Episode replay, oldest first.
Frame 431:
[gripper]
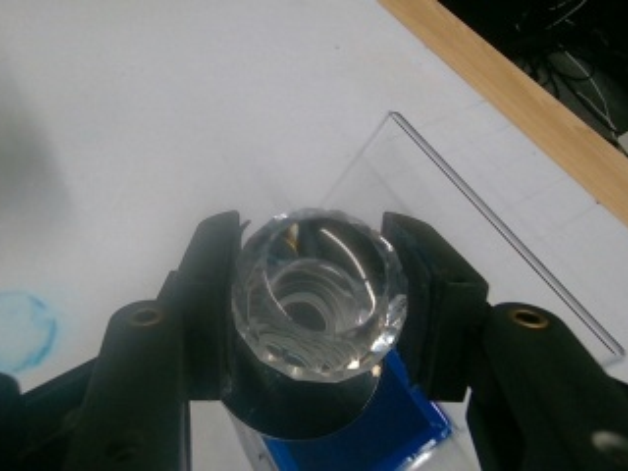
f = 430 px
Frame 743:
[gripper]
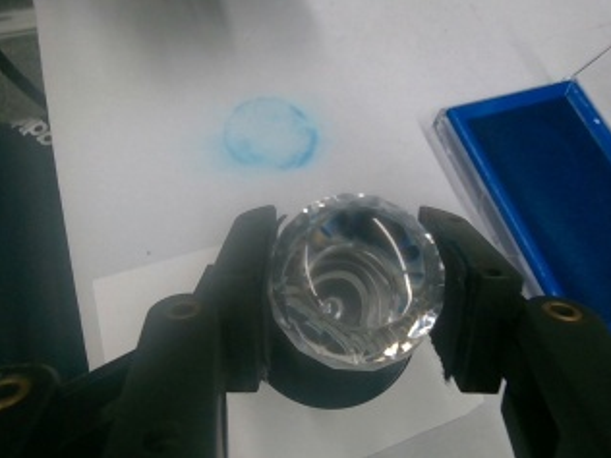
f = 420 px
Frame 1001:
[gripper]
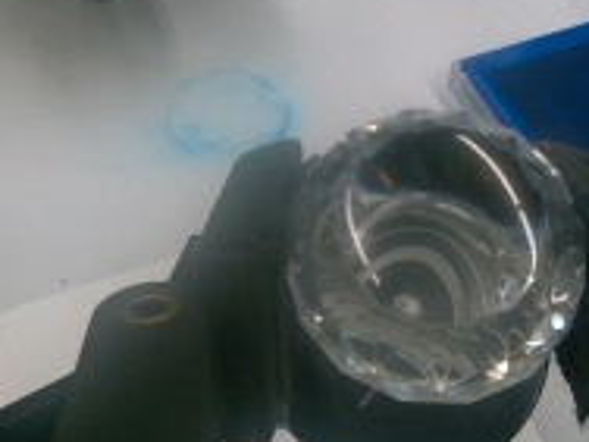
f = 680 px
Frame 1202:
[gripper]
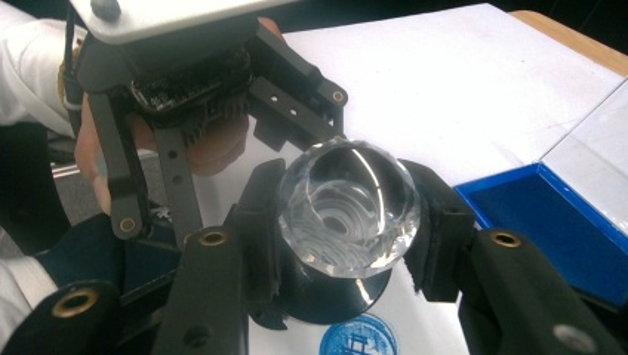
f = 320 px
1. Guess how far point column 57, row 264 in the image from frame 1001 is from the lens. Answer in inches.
9.3
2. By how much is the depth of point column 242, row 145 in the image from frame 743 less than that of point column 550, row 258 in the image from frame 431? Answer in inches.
3.3
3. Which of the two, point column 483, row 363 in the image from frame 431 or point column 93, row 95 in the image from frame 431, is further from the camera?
point column 93, row 95 in the image from frame 431
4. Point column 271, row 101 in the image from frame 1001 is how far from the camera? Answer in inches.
10.6
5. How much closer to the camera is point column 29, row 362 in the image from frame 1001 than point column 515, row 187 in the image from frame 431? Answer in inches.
4.4
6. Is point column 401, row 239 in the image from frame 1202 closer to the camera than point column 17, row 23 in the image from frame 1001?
Yes
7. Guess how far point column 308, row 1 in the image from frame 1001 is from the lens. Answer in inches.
11.8
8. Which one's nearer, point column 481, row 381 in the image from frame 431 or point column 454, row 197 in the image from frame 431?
point column 481, row 381 in the image from frame 431
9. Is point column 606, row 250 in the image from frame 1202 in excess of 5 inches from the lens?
Yes
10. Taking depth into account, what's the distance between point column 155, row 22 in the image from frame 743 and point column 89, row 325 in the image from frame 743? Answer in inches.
6.9
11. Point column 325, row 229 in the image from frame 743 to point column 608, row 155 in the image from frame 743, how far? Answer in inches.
8.0
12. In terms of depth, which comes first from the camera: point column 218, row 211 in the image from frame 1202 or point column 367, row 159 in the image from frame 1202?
point column 367, row 159 in the image from frame 1202
